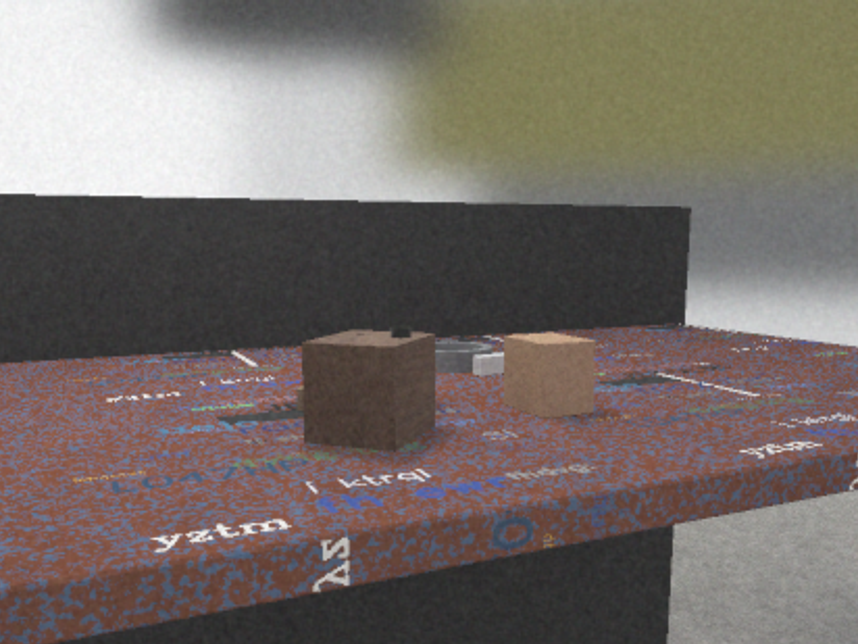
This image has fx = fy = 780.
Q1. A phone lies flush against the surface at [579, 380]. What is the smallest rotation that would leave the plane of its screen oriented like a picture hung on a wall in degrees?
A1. 0

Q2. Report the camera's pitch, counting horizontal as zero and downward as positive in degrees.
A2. 6

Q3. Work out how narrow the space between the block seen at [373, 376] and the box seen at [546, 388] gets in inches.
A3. 4

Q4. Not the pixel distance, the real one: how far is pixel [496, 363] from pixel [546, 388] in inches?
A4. 9

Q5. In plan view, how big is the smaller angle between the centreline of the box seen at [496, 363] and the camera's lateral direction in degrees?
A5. 34

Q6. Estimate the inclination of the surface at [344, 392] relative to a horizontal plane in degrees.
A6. 90

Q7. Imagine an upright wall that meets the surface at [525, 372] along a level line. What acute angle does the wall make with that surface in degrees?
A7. 0

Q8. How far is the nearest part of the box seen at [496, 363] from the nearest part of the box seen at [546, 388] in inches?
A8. 6

